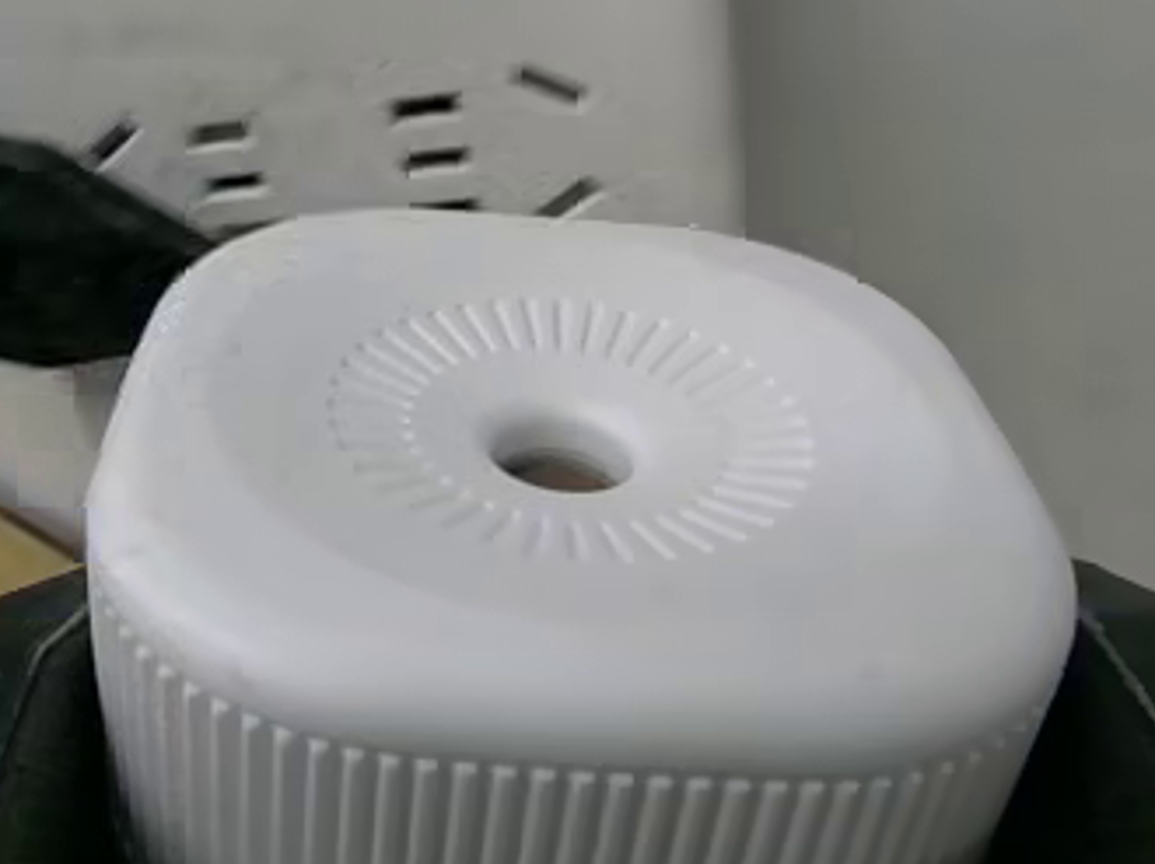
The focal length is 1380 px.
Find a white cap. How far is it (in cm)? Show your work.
Location: (586, 589)
Endpoints: (101, 671), (1030, 733)
Size in pixels = √((1030 − 101)² + (733 − 671)²) = 931 px
Real size ≈ 4.9 cm
Distance = focal length × real size / size in pixels = 1380 × 4.9 / 931 = 7.3 cm
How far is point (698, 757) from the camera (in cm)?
6.5
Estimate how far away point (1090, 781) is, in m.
0.076
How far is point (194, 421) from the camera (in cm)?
8.0
